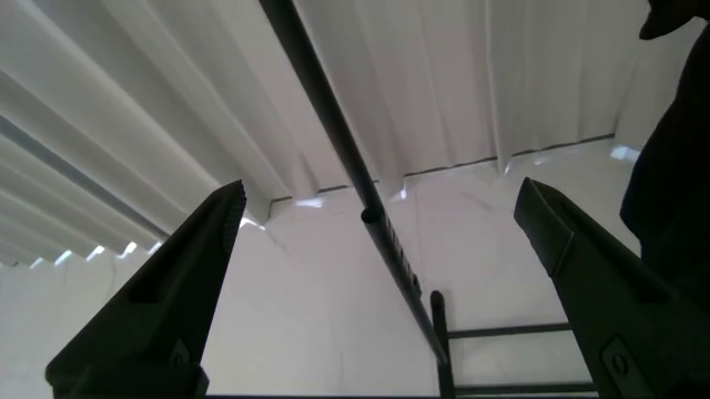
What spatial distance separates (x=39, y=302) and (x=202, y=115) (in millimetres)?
1209

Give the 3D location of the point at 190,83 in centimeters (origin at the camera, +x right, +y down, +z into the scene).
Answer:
(-46.0, -33.6, 102.1)

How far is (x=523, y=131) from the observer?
1.195m

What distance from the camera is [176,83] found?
1.023 meters

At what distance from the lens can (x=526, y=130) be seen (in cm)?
119.3

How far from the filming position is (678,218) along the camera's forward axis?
0.503 metres

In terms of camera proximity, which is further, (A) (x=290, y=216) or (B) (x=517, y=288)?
(A) (x=290, y=216)

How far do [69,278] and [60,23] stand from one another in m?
1.230

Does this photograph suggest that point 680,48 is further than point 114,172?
No

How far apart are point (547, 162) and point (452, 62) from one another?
0.525m

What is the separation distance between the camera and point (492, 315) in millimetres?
1002

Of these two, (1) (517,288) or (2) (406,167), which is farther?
(2) (406,167)

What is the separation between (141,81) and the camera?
957 mm

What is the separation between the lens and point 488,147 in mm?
1254

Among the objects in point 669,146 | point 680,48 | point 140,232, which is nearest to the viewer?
point 669,146

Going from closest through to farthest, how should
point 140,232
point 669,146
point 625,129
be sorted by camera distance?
point 669,146
point 625,129
point 140,232

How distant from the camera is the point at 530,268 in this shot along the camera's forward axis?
1043 mm

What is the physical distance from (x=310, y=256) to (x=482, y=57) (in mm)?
835

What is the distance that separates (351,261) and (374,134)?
42.9 centimetres

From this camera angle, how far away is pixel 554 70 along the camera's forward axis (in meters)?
1.017

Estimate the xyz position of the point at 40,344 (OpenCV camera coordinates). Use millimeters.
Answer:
(-1230, 565, 1413)

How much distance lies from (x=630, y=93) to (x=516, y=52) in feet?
1.358

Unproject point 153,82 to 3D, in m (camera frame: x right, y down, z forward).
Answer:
(-0.546, -0.328, 0.985)
